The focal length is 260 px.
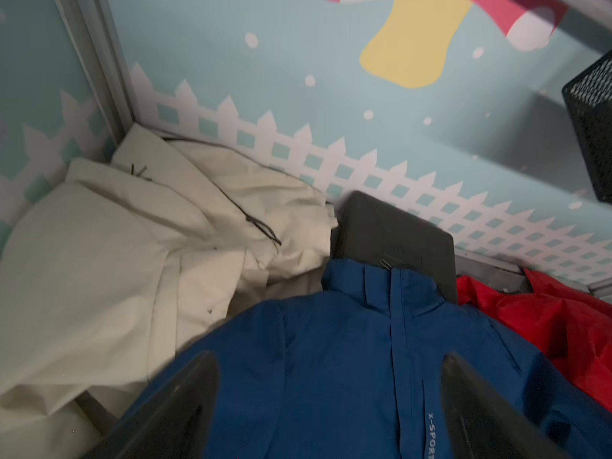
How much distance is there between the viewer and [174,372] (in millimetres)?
244

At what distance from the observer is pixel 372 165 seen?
1.471 ft

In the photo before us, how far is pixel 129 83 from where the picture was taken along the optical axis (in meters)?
0.38

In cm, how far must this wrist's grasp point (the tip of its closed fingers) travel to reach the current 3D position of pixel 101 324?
24.2

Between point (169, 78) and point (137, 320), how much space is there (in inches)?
11.94

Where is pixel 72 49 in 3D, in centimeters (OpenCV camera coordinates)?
(-27.1, -19.7, 31.9)

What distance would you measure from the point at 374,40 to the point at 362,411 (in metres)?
0.40

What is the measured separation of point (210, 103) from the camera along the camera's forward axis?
1.298ft

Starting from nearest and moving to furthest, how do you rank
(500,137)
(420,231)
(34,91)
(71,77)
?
(34,91) < (71,77) < (500,137) < (420,231)

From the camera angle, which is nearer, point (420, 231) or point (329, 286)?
point (329, 286)

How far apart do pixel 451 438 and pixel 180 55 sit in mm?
436

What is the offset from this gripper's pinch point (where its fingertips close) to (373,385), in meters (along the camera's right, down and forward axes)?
(0.071, 0.122, 0.202)

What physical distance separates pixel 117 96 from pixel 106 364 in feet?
1.09

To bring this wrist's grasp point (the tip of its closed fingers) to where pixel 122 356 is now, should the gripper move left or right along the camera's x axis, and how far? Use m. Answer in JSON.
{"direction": "left", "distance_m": 0.174}

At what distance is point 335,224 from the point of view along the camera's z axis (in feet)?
1.48

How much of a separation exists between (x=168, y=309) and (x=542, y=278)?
2.615 feet

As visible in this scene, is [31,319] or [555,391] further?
[555,391]

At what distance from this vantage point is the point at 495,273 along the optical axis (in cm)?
58.9

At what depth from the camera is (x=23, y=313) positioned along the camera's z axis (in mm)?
244

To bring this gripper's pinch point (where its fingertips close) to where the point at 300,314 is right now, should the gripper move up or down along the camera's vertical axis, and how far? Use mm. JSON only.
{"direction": "down", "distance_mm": 48}

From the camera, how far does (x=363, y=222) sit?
45.9 cm

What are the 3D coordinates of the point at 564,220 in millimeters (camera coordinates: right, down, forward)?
(549, -17, 496)

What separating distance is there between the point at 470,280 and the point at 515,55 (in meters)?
0.40

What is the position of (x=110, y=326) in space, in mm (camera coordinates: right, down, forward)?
(-173, 81, 248)

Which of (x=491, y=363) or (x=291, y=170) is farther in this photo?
(x=291, y=170)

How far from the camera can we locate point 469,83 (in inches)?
12.53

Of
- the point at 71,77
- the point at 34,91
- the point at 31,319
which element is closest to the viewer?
the point at 31,319
